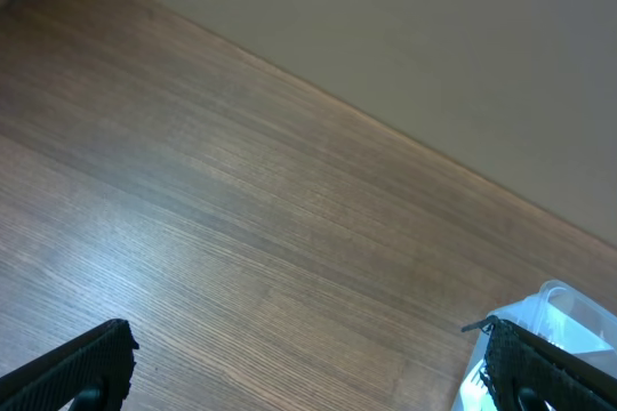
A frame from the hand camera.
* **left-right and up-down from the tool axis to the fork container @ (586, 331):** Right: 11.2 inches, down: 8.4 inches
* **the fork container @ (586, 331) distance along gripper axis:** 8.5 inches
